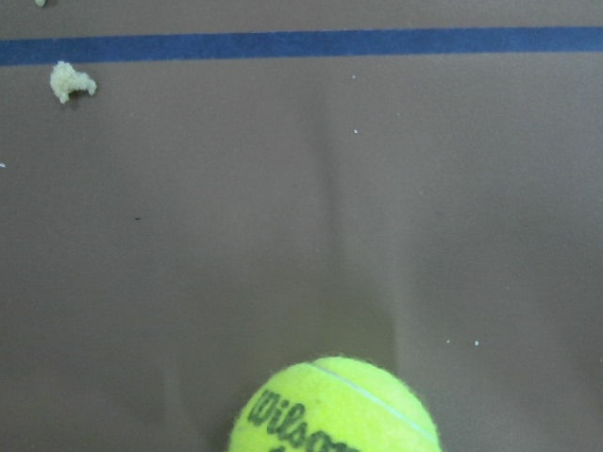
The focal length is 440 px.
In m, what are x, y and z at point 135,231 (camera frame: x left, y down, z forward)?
(0.064, 0.002, 0.169)

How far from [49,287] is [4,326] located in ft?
0.076

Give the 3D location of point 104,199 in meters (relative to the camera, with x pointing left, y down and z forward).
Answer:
(0.076, -0.010, 0.168)

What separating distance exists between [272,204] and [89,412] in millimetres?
108

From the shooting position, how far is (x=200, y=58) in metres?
0.168

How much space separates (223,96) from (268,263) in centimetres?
6.7

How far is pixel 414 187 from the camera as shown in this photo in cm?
17.2

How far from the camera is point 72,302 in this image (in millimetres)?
169

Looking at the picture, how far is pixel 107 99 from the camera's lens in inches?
6.60

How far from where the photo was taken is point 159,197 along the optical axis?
0.169 metres

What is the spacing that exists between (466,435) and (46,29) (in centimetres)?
22.7

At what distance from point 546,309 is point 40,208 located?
202 millimetres

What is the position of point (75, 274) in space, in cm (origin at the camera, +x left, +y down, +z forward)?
(8.7, 1.9, 16.9)

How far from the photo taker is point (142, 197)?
16.9 cm

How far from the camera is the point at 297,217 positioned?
0.171 metres

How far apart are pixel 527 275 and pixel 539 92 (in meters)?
0.072

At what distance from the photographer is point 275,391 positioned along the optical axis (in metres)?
0.134

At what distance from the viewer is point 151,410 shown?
171 mm
